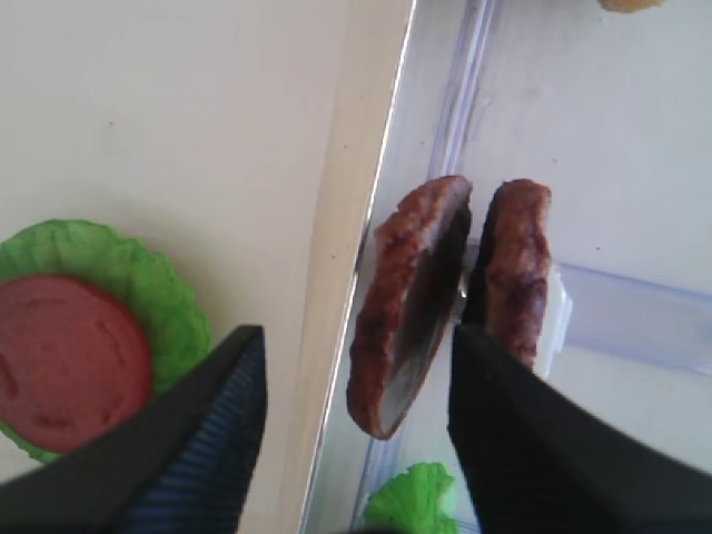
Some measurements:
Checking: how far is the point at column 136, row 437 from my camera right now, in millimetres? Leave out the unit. 74
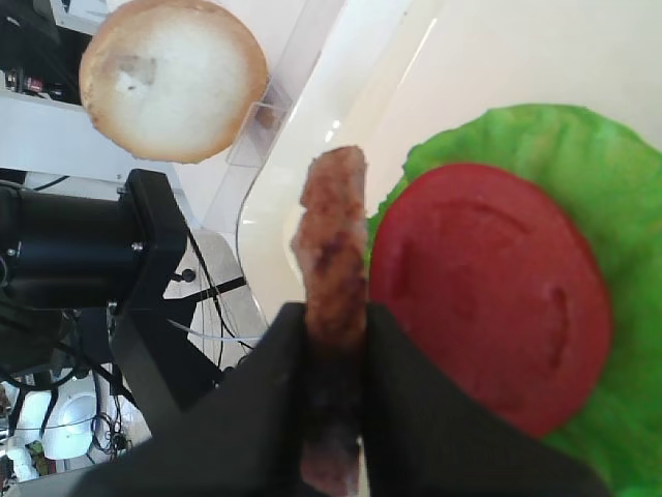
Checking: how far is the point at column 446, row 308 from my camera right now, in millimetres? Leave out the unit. 158
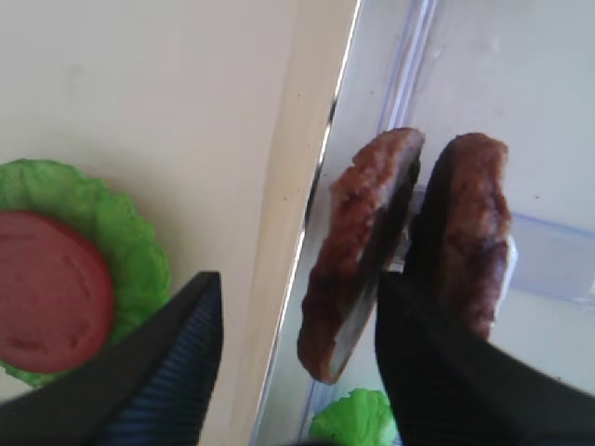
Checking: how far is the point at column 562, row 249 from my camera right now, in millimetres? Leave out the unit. 199
